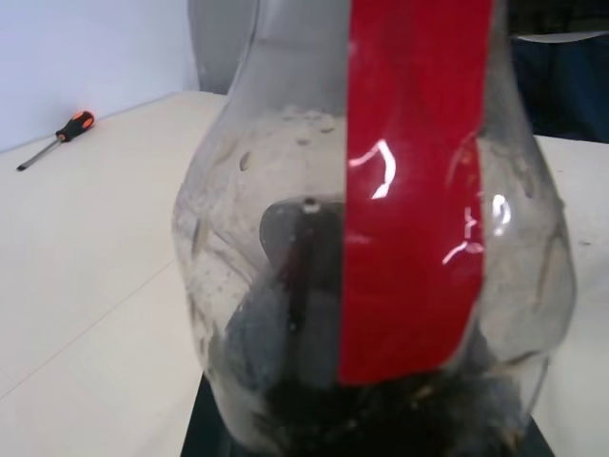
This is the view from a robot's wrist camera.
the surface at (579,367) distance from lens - 0.222 metres
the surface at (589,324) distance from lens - 0.248 metres
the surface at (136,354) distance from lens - 0.234 metres
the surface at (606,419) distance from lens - 0.197 metres
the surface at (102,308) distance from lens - 0.268 metres
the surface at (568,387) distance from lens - 0.212 metres
